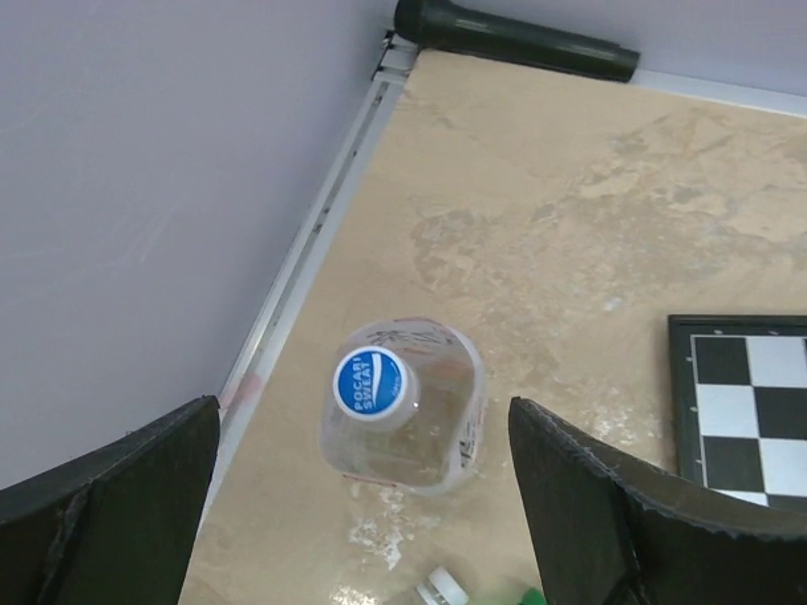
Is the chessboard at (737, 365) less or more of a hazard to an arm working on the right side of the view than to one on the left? more
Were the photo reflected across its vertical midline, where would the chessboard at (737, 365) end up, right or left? left
